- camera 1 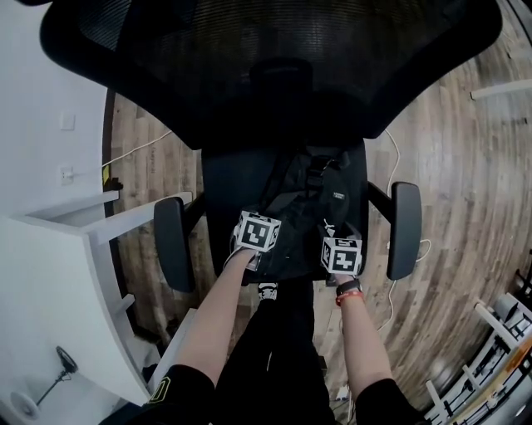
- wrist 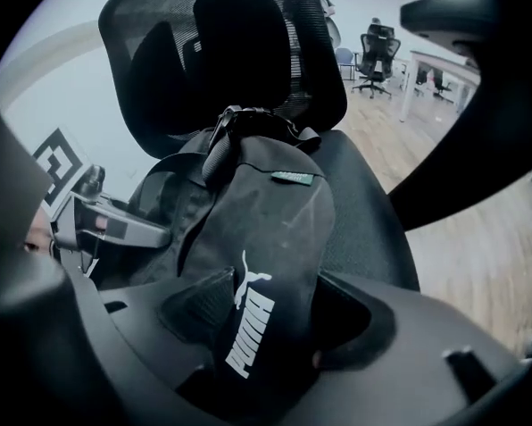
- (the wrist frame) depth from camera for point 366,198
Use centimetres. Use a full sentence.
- In camera coordinates, point 366,198 has a depth of 11.2 centimeters.
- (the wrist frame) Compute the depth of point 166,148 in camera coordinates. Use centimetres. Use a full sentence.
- The depth of point 166,148 is 27.2 centimeters.
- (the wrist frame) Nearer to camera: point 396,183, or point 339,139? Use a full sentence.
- Between point 396,183 and point 339,139, the one that comes first in depth is point 339,139.
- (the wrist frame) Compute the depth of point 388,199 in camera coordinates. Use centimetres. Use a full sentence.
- The range from the camera to point 388,199 is 10.7 centimeters.
